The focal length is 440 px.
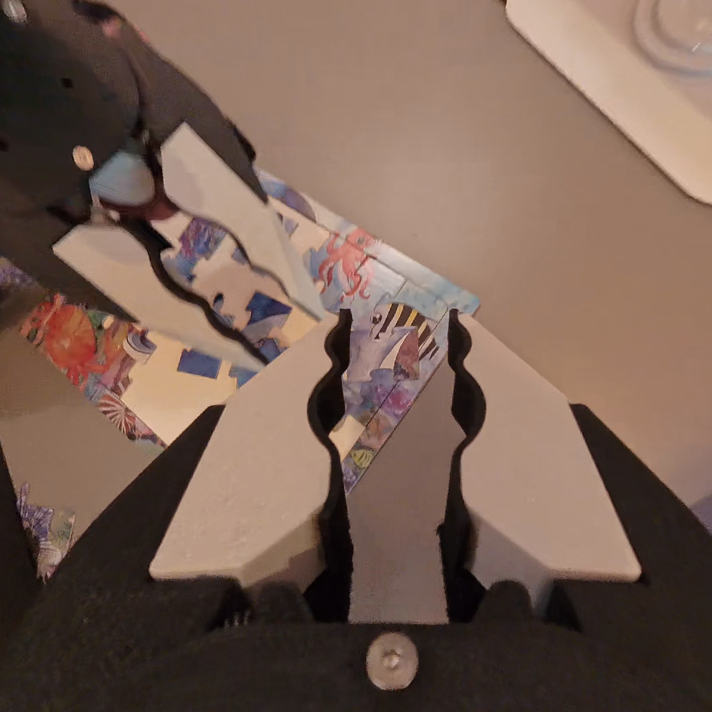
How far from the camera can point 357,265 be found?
303 mm

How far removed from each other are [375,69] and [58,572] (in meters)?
0.368

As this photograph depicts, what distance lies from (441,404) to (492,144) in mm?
179

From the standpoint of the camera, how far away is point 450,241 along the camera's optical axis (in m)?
0.285

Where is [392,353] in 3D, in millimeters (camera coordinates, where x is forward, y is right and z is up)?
(282, 26, 2)

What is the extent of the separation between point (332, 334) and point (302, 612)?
2.84 inches

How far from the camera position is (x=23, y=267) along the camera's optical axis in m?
0.182

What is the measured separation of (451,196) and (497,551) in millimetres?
269

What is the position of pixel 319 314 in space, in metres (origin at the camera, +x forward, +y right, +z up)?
(0.240, -0.018, 0.023)

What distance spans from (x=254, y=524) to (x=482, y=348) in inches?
2.69

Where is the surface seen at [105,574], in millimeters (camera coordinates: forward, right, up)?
(65, -34, -30)

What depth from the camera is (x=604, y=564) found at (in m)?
0.060

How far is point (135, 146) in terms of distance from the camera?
0.176m

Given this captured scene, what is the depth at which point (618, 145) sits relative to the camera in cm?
26.2

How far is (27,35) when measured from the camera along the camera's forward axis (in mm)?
153

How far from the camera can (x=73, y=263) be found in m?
0.185

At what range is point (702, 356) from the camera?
224 mm

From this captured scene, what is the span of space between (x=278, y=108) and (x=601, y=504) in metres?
0.374
